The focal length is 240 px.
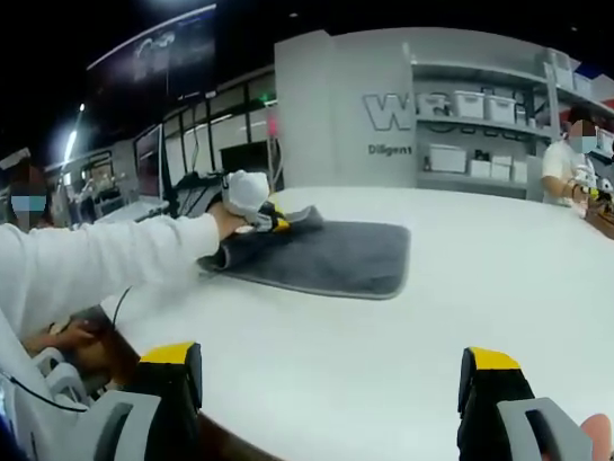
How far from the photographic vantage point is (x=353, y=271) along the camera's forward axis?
42.2 cm

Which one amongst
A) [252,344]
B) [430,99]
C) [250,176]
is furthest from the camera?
[430,99]

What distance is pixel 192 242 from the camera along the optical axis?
36.0 centimetres

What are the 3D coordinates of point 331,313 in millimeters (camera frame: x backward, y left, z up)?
(-324, -34, -119)

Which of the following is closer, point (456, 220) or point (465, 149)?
point (456, 220)

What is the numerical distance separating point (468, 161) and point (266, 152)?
8.105 ft

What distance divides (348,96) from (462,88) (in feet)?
4.576

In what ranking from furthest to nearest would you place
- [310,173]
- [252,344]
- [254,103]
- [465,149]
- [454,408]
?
1. [254,103]
2. [310,173]
3. [465,149]
4. [252,344]
5. [454,408]

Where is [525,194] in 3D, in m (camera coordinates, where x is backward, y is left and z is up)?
(-1.868, -2.504, 0.461)

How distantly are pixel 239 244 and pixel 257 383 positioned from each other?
312 millimetres

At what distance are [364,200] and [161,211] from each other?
0.756 m

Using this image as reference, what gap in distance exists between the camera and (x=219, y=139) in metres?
4.100

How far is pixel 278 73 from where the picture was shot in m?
2.634

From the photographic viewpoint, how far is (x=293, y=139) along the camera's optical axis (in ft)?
9.592

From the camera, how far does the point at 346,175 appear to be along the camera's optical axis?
2935 mm

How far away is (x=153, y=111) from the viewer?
3.797m

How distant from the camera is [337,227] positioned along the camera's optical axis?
2.114 ft

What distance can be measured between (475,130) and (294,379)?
2.968 meters

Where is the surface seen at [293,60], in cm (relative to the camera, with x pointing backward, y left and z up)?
(-251.7, 21.4, 220.6)

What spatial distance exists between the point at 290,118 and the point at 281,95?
0.361 meters

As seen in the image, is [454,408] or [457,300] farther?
[457,300]

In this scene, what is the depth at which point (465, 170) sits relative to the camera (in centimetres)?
205.4

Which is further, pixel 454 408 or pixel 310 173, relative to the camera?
pixel 310 173
